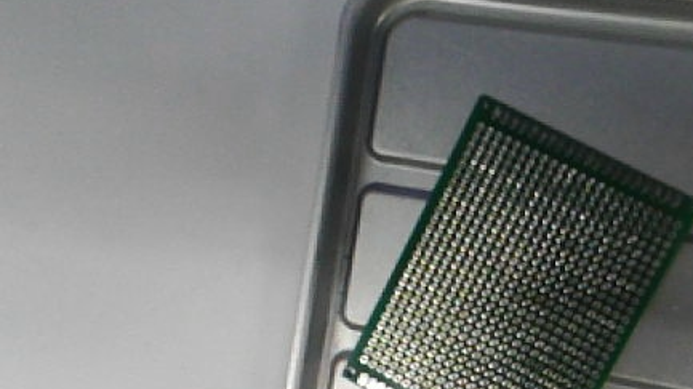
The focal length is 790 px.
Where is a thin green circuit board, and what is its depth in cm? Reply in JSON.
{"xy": [541, 250], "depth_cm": 19.4}
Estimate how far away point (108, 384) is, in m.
0.225
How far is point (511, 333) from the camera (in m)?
0.197
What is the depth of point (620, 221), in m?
0.191
